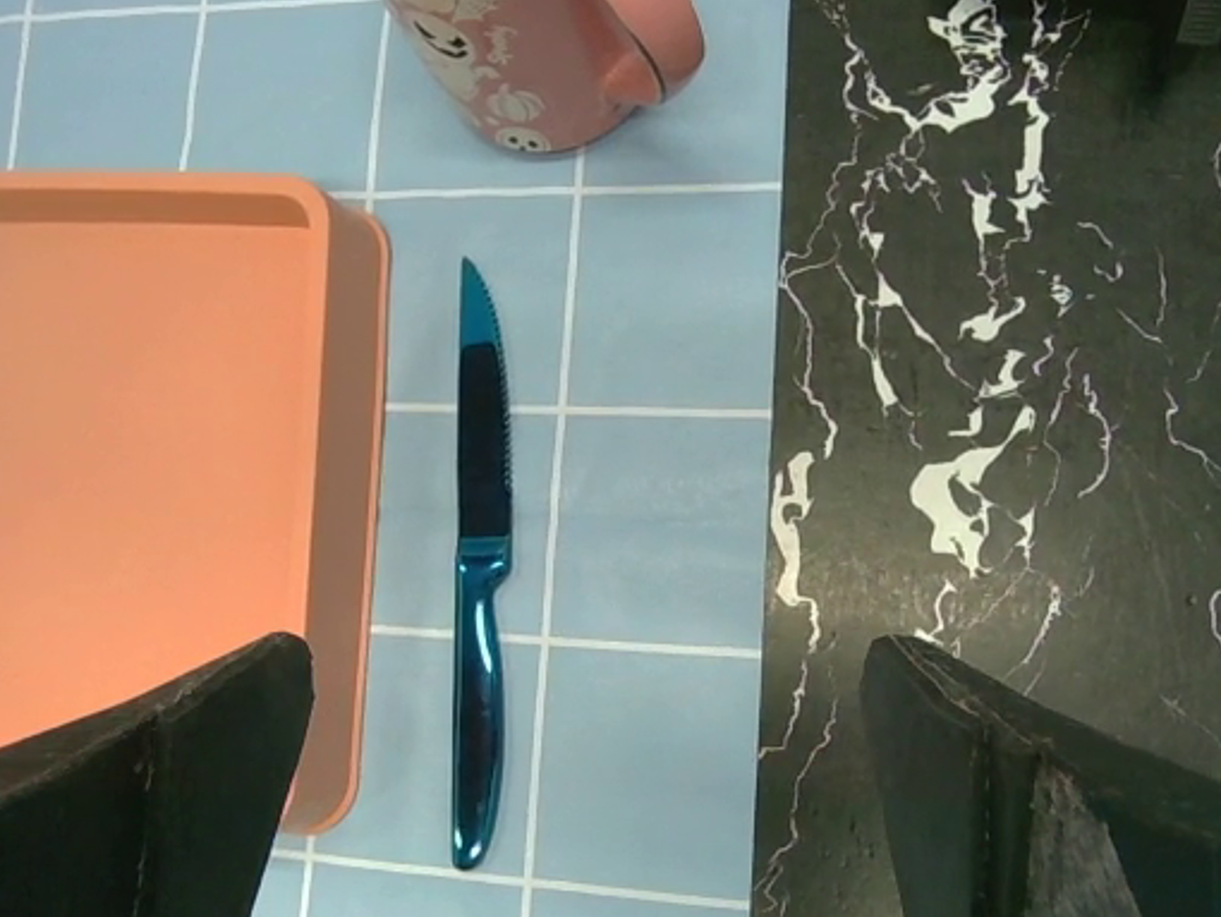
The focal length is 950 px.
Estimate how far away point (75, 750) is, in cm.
9.4
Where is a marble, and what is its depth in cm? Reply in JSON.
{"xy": [1090, 381], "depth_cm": 30.7}
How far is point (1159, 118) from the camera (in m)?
0.311
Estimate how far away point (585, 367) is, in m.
0.336
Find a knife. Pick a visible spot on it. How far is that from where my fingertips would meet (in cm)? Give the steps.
Where the fingertips would meet: pixel (584, 651), depth ≈ 14.9 cm
Knife: pixel (482, 561), depth ≈ 33.2 cm
Ahead = object depth − fingertip depth = 33.2 − 14.9 = 18.3 cm
Right of the fingertips ≈ -4.6 cm
Down from the fingertips ≈ -1.1 cm
Straight-line distance = √(ahead² + right² + down²) = √(18.3² + (-4.6)² + (-1.1)²) = 18.9 cm
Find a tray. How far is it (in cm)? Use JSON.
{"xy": [125, 381], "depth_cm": 35.1}
